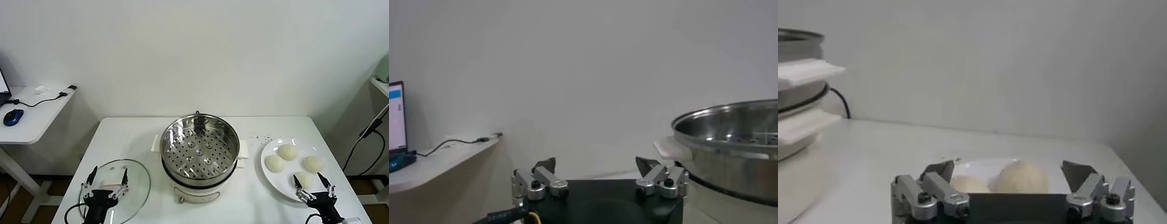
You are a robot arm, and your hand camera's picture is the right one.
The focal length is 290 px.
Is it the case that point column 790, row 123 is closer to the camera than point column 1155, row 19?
Yes
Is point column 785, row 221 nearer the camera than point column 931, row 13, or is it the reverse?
Point column 785, row 221
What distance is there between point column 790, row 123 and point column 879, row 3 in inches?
About 16.3 inches
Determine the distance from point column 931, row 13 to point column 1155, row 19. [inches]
About 18.9 inches
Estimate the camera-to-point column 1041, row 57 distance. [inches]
About 24.2 inches
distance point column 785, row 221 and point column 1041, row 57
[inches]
About 20.3 inches
